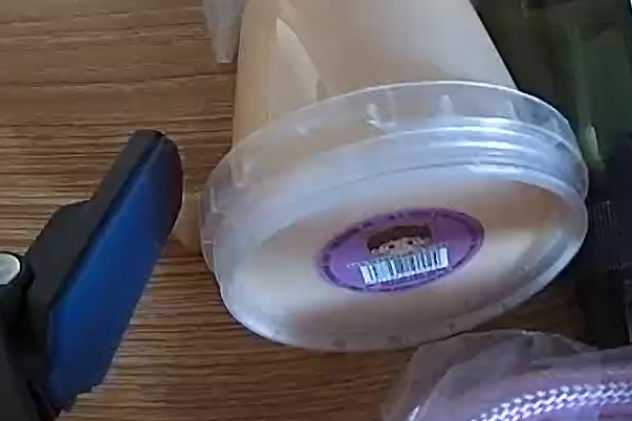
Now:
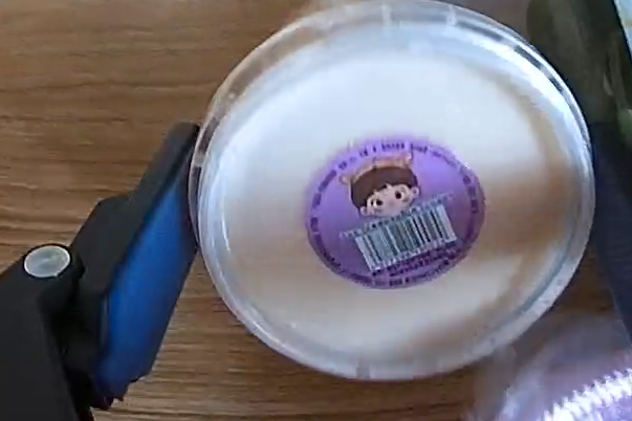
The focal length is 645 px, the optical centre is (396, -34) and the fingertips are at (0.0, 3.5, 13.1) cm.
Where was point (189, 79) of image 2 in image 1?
[84, 75]
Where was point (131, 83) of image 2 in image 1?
[25, 82]
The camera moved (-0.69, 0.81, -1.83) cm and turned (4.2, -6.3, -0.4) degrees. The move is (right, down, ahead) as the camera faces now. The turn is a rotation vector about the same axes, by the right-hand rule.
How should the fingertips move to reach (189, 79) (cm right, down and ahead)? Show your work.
Match in image 1: (84, 75)
Lens distortion: too large to triangulate
Depth by eye ≈ 18.5 cm
Right of the camera ≈ -6.2 cm
Down from the camera ≈ 3.4 cm
Offset = (right, down, depth) − fingertips = (-6.2, 3.4, 18.5) − (0.0, 3.5, 13.1) = (-6.2, -0.1, 5.4) cm
Between the fingers? no
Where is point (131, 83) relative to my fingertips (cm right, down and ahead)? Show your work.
Match in image 1: (25, 82)
Lens distortion: too large to triangulate
Depth by eye ≈ 18.2 cm
Right of the camera ≈ -8.0 cm
Down from the camera ≈ 3.5 cm
Offset = (right, down, depth) − fingertips = (-8.0, 3.5, 18.2) − (0.0, 3.5, 13.1) = (-8.0, 0.0, 5.1) cm
Between the fingers? no
